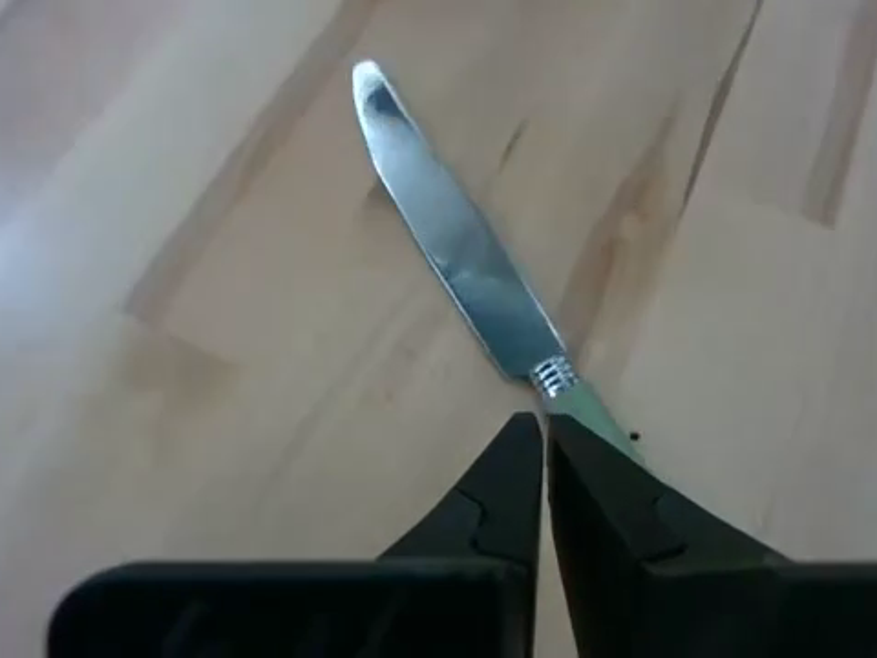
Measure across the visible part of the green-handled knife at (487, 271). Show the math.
Real size ~ 2.0 cm
Endpoints: (450, 295), (508, 258)
Apparent size = sqrt((508 - 450)**2 + (295 - 258)**2) = 69 px
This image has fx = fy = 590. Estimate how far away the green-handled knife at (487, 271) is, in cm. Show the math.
Depth = focal length * real size / apparent size = 590 * 2.0 / 69 = 17.1 cm
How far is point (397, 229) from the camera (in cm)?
17.2
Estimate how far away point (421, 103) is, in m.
0.188
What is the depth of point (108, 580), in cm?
3.4
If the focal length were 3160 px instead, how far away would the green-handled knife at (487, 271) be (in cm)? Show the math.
Depth = focal length * real size / apparent size = 3160 * 2.0 / 69 = 91.6 cm
